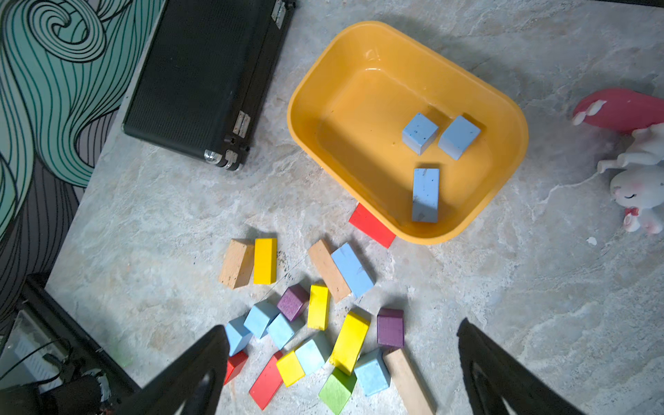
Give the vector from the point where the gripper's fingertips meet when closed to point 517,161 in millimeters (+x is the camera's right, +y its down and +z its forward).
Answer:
(164, -88, 118)

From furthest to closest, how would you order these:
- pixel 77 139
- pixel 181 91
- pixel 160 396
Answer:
pixel 77 139 → pixel 181 91 → pixel 160 396

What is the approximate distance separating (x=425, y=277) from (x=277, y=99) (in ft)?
1.086

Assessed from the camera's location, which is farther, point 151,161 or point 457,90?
point 151,161

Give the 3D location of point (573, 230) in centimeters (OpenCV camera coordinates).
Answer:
(25.3, 2.5, 24.9)

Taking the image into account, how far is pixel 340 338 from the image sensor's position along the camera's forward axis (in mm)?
288

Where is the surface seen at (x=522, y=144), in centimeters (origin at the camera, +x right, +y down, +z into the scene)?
(16.9, -5.2, 21.4)

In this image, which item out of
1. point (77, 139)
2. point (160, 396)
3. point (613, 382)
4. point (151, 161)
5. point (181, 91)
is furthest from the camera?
point (77, 139)

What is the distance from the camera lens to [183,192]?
41.0cm

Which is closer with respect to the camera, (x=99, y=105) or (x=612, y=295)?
(x=612, y=295)

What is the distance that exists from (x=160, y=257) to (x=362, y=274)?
0.359 metres

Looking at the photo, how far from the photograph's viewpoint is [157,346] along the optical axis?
38.3 cm

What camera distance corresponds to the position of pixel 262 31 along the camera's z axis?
0.338 m

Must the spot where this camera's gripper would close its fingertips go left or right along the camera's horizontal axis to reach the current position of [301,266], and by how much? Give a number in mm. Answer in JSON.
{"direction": "left", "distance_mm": 52}

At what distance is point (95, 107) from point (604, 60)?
860mm

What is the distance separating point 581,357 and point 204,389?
34.0 centimetres

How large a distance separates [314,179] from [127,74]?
0.538 m

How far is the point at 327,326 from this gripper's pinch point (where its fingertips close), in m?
0.237

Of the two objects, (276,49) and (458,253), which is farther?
(276,49)

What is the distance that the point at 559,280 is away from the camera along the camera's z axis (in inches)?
9.74

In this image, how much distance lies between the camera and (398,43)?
26.5 cm

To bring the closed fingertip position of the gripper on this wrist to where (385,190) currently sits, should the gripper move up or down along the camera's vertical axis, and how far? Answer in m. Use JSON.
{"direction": "up", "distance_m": 0.068}

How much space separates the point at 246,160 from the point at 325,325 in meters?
0.263

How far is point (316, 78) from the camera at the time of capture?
0.306 metres

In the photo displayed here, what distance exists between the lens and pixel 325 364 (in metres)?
0.304

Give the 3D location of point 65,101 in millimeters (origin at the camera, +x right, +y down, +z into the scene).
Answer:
(-542, -191, 463)

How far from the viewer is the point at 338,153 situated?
0.333 metres
